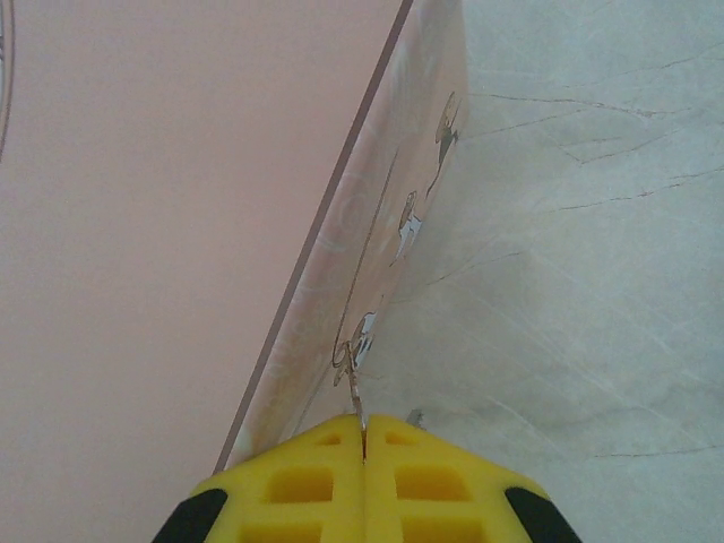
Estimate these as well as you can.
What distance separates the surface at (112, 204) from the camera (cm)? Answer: 9.8
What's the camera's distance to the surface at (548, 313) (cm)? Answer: 13.7
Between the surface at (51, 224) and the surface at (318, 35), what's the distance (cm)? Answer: 7.4
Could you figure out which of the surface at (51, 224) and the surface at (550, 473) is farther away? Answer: surface at (550, 473)
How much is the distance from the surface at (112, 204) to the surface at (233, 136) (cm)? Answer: 3.3
